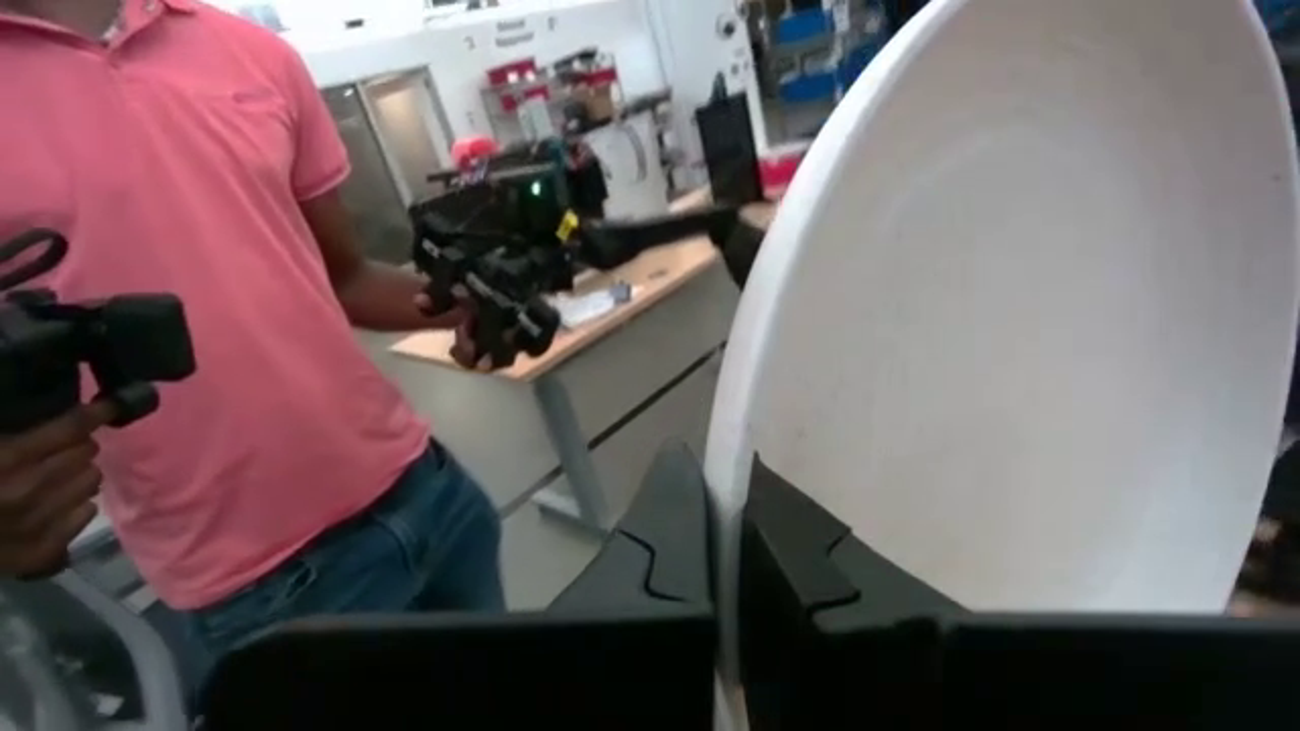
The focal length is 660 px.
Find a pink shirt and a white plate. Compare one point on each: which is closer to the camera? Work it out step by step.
Pink shirt: at (169, 139), depth ≈ 54.7 cm
White plate: at (1008, 366), depth ≈ 16.2 cm
Depths: 16.2 < 54.7
Closer to the camera: white plate
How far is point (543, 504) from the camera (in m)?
2.56
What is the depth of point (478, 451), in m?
3.08
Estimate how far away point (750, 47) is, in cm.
457.8
